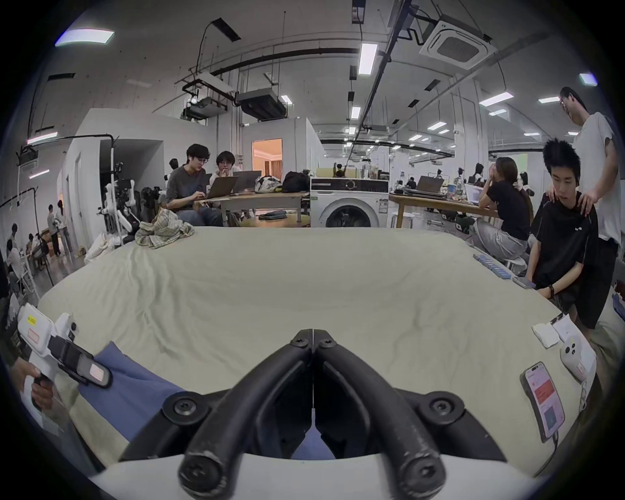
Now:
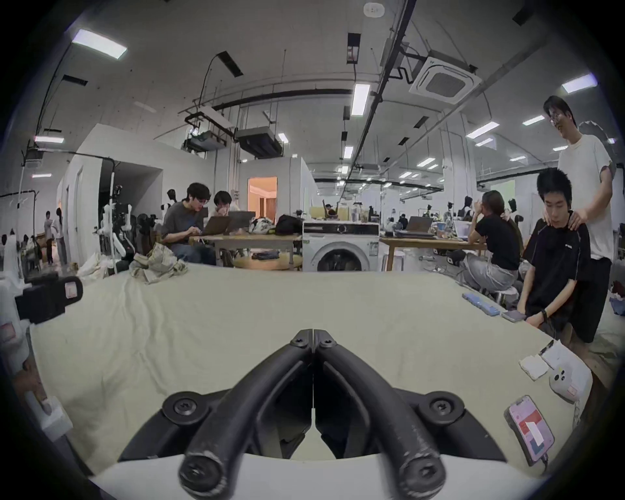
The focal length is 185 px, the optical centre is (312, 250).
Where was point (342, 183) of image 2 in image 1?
[349, 144]
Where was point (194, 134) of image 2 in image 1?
[193, 102]
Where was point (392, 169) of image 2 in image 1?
[401, 131]
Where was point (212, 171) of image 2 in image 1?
[214, 138]
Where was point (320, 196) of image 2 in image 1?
[327, 158]
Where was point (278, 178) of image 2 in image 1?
[283, 140]
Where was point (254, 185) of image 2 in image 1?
[258, 148]
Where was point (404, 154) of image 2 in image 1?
[414, 116]
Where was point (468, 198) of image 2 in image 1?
[479, 165]
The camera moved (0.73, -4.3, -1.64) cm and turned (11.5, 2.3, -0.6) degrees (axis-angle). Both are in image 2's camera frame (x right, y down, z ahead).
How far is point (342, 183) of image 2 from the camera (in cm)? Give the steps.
Match in image 1: (349, 144)
Lens distortion: too large to triangulate
Depth ≈ 749.0 cm
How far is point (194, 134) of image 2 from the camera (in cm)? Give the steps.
Match in image 1: (193, 102)
Lens distortion: too large to triangulate
Depth ≈ 410.7 cm
